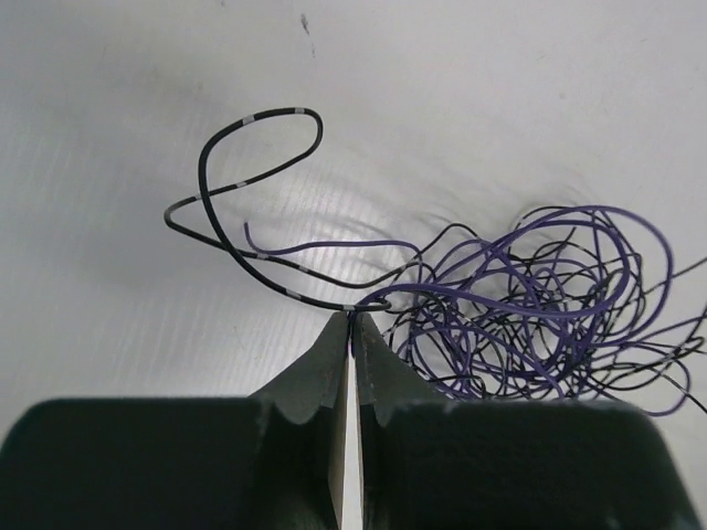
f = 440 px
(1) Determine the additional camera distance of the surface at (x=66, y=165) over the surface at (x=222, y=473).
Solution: around 0.138 m
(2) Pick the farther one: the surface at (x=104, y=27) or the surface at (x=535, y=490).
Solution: the surface at (x=104, y=27)
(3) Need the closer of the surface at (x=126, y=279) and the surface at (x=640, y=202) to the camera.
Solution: the surface at (x=126, y=279)
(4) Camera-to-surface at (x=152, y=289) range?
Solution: around 0.185 m
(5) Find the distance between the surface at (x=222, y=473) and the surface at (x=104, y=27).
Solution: around 0.191 m
